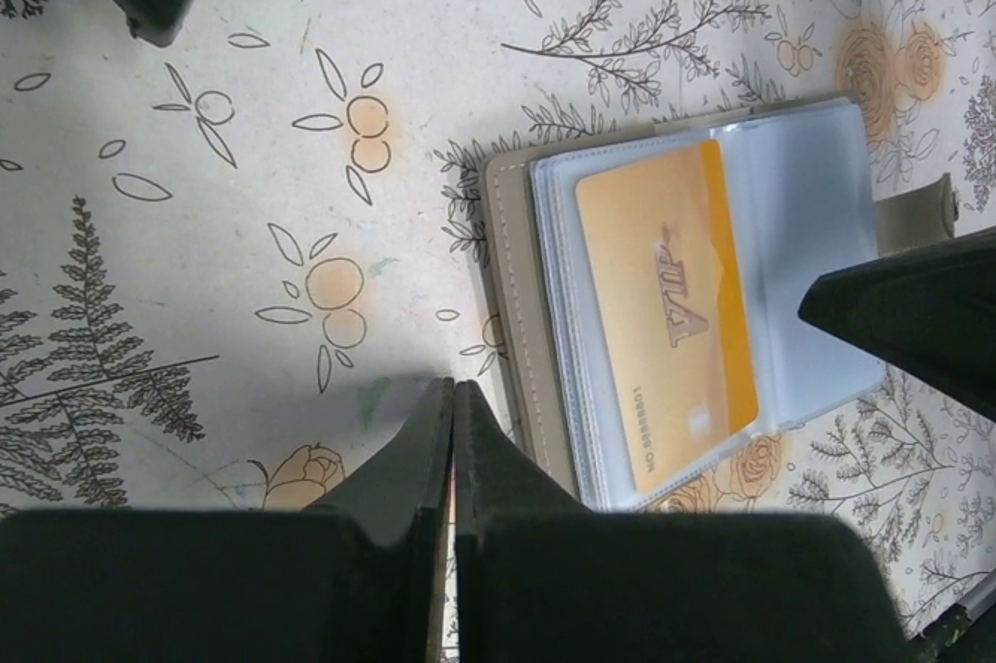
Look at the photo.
The range from the camera to the gold card is 0.166 m.
At its longest, the gold card measures roughly 0.084 m.
